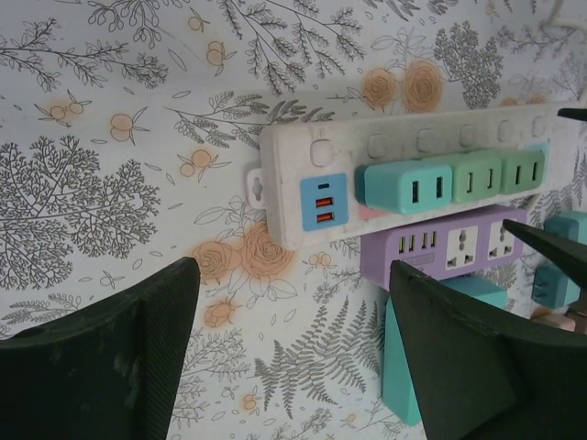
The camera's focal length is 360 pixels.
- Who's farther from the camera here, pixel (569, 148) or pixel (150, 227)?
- pixel (569, 148)
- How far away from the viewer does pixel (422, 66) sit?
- 0.275 m
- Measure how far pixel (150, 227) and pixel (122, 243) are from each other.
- 0.018 m
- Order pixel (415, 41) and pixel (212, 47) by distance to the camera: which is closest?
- pixel (212, 47)
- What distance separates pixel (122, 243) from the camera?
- 0.213 m
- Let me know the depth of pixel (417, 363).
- 0.113 m
